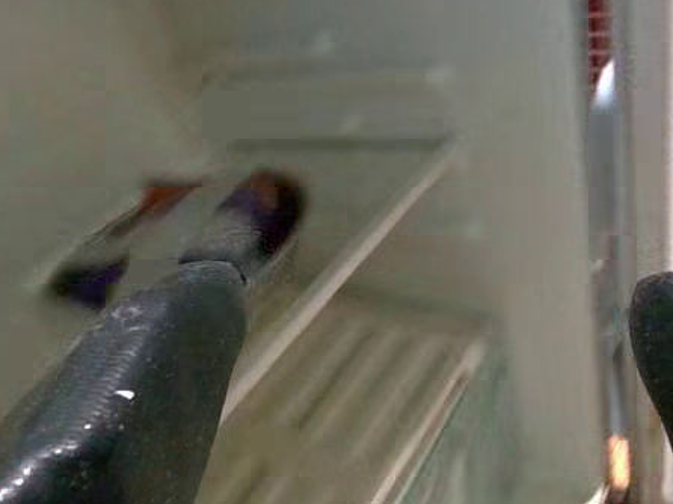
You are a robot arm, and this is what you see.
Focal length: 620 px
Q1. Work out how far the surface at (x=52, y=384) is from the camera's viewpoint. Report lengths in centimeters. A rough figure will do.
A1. about 7 centimeters

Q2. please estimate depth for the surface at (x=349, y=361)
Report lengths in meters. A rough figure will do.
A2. about 0.48 meters

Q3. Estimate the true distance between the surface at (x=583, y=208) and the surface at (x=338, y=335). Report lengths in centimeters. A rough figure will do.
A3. about 22 centimeters

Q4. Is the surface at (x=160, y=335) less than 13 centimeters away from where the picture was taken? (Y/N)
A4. Y

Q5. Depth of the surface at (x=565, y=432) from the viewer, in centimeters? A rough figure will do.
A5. about 56 centimeters

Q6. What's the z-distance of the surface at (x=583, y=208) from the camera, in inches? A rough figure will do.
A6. about 16 inches

